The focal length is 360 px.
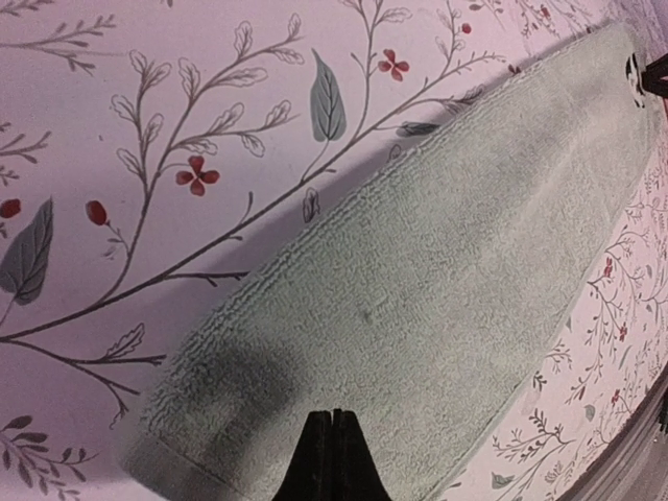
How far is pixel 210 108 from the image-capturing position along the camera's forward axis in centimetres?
10.2

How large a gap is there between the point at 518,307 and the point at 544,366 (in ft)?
0.19

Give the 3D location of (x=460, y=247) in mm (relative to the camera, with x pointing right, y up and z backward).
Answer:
(51, -1, -133)

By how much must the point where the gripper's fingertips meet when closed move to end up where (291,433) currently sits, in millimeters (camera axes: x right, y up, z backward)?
(-13, -11, -13)

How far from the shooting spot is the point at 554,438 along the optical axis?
0.599 feet

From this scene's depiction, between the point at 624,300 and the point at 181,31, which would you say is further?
the point at 624,300

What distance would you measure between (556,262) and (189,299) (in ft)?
0.57

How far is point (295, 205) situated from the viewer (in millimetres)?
113

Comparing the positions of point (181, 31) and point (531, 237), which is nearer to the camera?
point (181, 31)

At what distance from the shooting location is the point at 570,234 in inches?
6.61

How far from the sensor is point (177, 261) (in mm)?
99

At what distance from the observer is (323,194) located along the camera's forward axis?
11.7 centimetres

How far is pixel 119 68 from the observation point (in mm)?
90

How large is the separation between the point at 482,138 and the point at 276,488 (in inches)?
6.39

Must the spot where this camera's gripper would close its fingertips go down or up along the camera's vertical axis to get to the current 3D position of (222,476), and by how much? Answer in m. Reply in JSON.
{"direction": "down", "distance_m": 0.026}

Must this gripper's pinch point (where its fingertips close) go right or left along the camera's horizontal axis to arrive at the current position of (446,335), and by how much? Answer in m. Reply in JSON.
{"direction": "right", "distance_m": 0.045}

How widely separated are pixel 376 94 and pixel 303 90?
0.03m

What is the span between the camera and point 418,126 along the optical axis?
132 millimetres

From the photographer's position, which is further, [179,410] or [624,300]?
[624,300]

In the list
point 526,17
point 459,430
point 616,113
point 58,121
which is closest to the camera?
point 58,121

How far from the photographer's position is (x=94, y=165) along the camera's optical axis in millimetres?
88

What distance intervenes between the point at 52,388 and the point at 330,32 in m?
0.16

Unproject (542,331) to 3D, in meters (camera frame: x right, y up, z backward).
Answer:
(0.108, -0.044, -0.157)

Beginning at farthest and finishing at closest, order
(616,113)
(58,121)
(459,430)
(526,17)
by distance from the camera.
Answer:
(616,113) > (526,17) > (459,430) > (58,121)

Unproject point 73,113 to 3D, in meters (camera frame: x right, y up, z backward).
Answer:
(-0.079, 0.041, -0.085)

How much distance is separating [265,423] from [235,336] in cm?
3.1

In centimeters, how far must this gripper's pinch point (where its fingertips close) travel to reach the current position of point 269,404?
2.3
